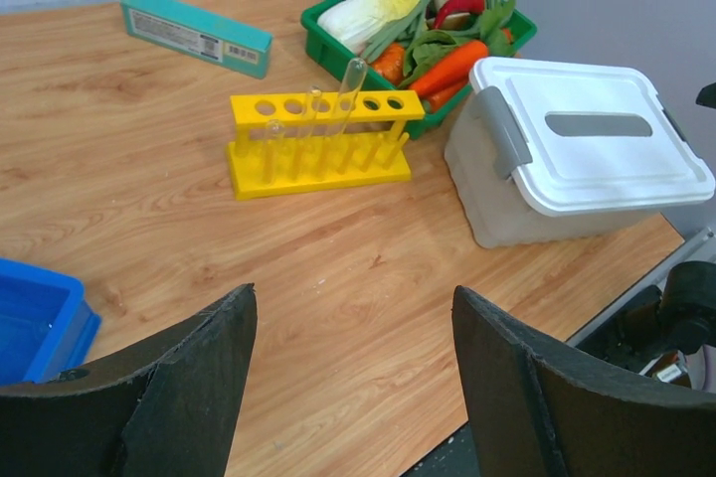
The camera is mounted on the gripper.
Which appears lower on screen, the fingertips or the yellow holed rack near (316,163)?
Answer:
The fingertips
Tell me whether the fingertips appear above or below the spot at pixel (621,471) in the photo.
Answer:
Above
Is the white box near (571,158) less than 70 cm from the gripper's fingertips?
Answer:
Yes
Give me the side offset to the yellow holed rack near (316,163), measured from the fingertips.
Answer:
5.1 cm left
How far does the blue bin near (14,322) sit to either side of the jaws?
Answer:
31.1 cm left
